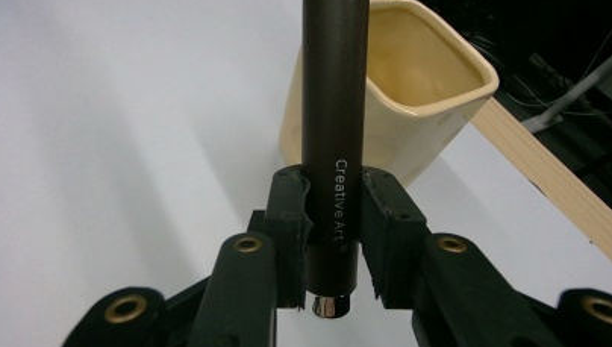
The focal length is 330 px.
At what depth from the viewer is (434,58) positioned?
0.631 ft

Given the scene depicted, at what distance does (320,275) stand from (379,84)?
0.17 meters

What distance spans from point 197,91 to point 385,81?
0.14 metres

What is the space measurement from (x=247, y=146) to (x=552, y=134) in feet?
5.39

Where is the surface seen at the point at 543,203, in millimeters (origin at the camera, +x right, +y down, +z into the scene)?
(200, 26, 277)

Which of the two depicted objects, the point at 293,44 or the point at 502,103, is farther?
the point at 502,103

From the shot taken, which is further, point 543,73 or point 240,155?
point 543,73

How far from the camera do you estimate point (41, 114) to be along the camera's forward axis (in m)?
0.22

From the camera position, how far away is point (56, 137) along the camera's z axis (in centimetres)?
21.2

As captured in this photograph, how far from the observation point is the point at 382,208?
7.7cm

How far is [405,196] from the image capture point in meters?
0.08

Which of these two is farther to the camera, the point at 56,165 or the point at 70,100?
the point at 70,100

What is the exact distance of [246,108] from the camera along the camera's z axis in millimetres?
262

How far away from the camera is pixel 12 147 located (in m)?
0.20

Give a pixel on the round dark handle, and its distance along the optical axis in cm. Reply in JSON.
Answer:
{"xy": [332, 135], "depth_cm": 8.2}

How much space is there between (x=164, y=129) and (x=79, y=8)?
15.5 centimetres

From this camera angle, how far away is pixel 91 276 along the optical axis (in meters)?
0.17

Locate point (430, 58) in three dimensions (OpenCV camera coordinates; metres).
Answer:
(0.074, -0.068, 0.194)
